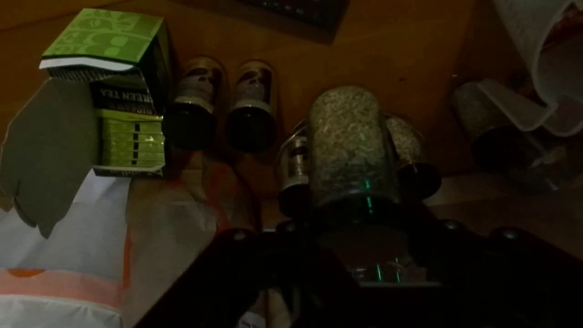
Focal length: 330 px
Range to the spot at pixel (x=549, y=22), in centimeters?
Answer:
It's about 18.6 cm away.
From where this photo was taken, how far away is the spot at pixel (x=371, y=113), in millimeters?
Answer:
It's about 194 mm away.
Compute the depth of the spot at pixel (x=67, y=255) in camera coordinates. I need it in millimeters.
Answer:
344 mm.
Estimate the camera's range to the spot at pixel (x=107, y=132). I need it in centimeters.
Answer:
I'd say 33.9 cm.
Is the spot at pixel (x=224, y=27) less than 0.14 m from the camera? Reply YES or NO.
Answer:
NO.
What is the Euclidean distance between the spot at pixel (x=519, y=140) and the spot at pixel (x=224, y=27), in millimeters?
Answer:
About 290 mm.
